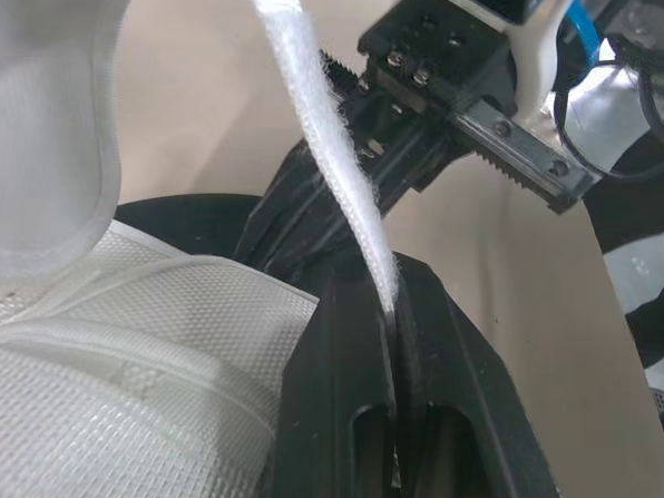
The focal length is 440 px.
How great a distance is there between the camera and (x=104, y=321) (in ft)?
0.309

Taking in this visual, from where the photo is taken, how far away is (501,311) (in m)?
0.215

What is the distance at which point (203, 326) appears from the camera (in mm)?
95

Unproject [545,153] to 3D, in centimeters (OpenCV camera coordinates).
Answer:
(5.9, -2.7, 12.1)

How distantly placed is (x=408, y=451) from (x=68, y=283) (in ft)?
0.293

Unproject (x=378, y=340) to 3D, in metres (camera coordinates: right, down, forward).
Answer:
(0.007, 0.013, 0.064)

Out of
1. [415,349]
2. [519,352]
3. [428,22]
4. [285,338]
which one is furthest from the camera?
[519,352]

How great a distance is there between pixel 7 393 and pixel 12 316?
0.097 feet

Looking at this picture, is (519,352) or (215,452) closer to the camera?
(215,452)

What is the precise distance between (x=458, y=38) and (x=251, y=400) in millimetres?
110

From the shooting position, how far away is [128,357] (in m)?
0.082

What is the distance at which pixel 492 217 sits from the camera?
25.0 cm

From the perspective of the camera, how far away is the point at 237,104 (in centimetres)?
22.7

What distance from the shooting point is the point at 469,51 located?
0.122 m

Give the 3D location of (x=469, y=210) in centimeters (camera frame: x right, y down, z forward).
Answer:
(7.7, -2.2, 24.5)

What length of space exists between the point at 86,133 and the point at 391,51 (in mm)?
81

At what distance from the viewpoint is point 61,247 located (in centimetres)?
10.0

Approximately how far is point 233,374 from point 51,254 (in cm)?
5.2

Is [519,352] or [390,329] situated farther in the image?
[519,352]

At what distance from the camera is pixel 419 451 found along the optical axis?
60 mm

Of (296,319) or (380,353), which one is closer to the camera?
(380,353)

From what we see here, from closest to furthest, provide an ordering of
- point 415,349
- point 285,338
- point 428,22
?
point 415,349, point 285,338, point 428,22
